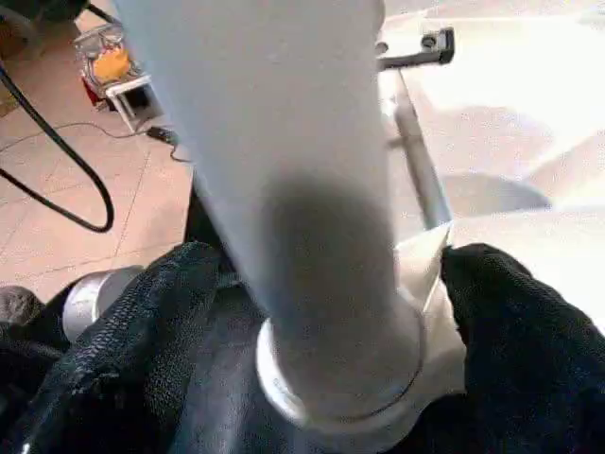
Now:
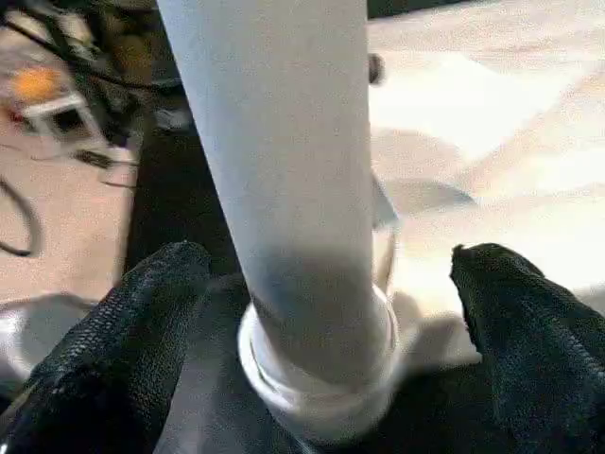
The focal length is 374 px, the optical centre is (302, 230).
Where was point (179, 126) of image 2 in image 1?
hidden
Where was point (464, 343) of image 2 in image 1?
hidden
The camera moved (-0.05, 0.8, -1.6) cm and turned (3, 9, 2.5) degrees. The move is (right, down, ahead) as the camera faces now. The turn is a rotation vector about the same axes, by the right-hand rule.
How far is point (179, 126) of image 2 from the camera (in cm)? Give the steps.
Same point in image 1: hidden, so can't triangulate
Estimated depth ≈ 31.6 cm
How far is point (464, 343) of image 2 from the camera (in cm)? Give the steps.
Same point in image 1: hidden, so can't triangulate
Estimated depth ≈ 14.6 cm
